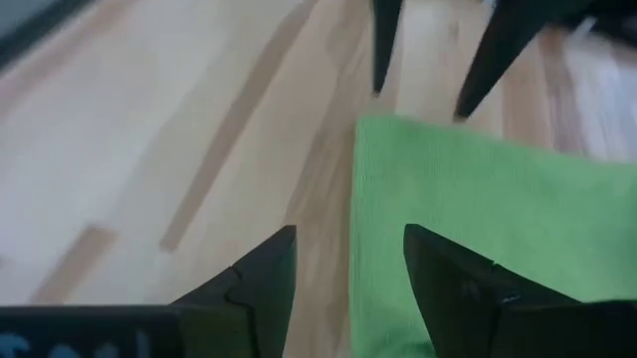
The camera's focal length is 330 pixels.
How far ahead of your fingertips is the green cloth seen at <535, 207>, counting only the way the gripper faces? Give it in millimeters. Approx. 96 mm.
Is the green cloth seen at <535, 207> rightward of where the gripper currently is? yes
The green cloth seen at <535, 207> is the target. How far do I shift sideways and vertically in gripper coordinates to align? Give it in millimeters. 132 mm right and 35 mm down.
